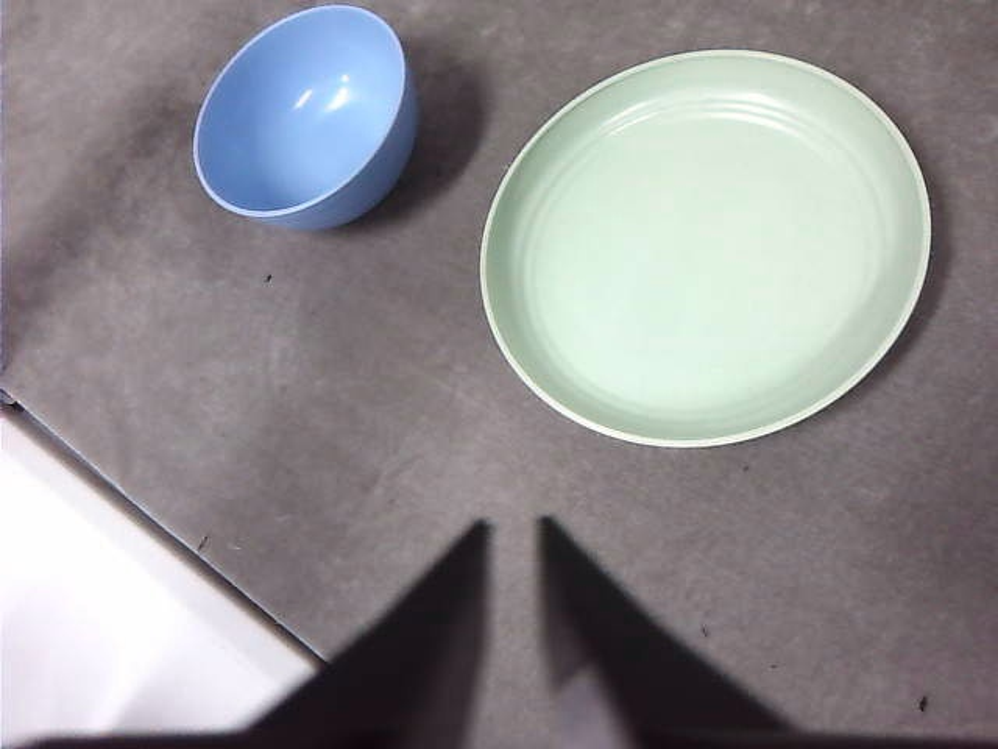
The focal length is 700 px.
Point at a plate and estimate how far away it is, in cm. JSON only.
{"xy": [705, 247], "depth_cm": 34.6}
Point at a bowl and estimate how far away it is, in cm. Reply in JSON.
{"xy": [304, 117], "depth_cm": 44.6}
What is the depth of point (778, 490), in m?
0.307
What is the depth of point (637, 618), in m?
0.086
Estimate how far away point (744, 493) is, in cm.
31.1
